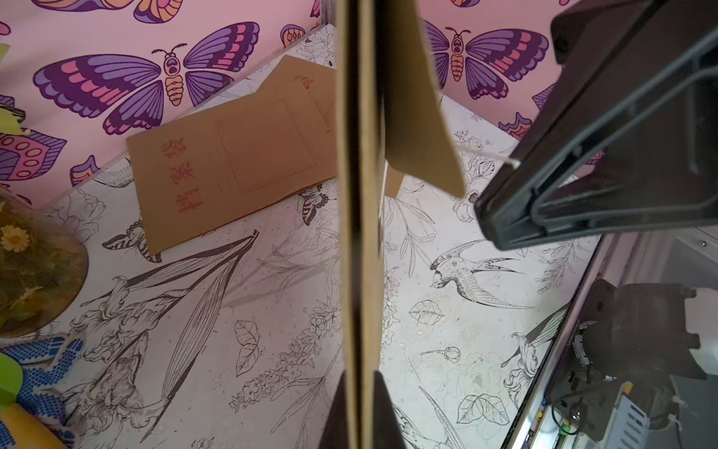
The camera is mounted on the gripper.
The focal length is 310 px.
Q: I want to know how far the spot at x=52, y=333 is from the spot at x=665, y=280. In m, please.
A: 0.890 m
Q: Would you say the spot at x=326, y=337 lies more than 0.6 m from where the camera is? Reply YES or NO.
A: NO
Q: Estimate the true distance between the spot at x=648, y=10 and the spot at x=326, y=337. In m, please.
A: 0.428 m
